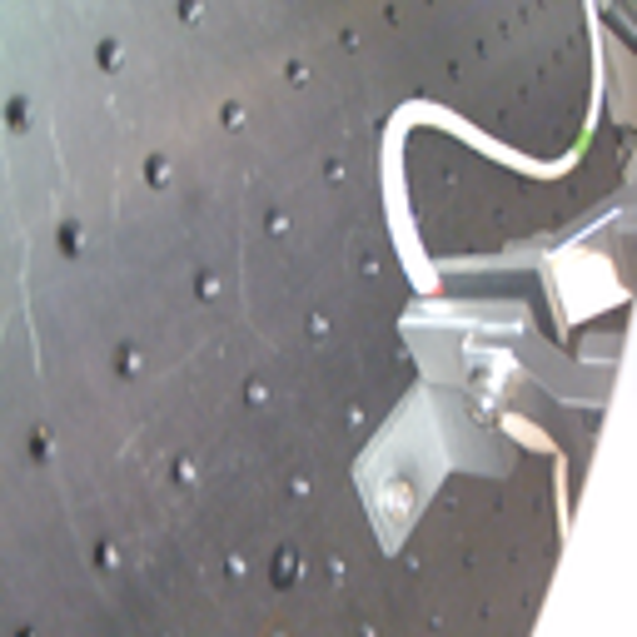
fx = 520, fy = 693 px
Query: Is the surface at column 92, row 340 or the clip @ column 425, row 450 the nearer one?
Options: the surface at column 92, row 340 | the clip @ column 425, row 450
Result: the surface at column 92, row 340
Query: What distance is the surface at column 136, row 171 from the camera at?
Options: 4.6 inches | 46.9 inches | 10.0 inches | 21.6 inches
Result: 4.6 inches
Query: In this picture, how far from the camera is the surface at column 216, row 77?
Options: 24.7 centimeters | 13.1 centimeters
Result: 13.1 centimeters
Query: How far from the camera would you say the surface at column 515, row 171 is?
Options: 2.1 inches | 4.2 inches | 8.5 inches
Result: 8.5 inches
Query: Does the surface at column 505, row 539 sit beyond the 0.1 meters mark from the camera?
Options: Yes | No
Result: Yes
